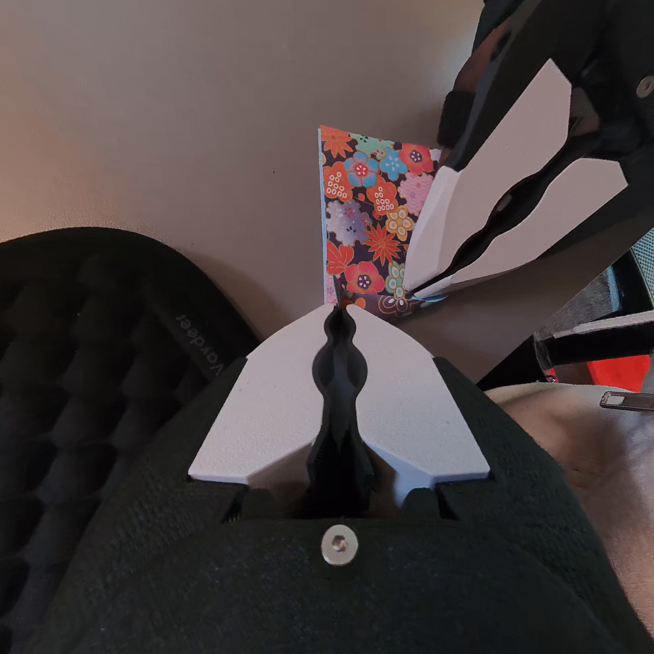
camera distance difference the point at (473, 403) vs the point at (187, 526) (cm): 2.1
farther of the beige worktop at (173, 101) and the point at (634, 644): beige worktop at (173, 101)
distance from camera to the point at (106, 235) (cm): 11.3
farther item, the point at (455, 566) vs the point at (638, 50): point at (638, 50)
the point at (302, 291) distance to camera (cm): 14.5
